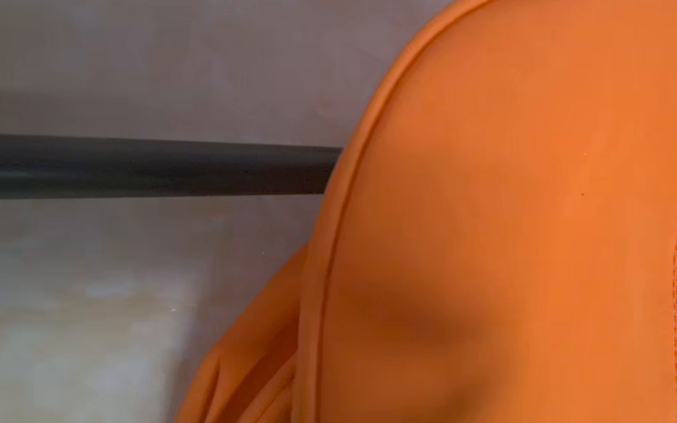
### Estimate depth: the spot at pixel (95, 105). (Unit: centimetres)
19.6

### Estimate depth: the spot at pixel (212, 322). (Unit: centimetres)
19.9

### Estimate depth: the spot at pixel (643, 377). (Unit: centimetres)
13.8

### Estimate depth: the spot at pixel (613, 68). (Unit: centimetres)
11.6

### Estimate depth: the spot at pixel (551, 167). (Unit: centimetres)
11.5

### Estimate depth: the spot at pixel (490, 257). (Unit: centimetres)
11.2

